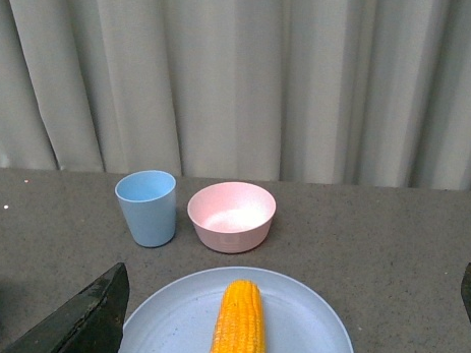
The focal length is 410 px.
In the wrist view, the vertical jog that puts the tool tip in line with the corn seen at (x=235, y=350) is 0.231 m down.
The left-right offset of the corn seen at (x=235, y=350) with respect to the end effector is 0.024 m left.
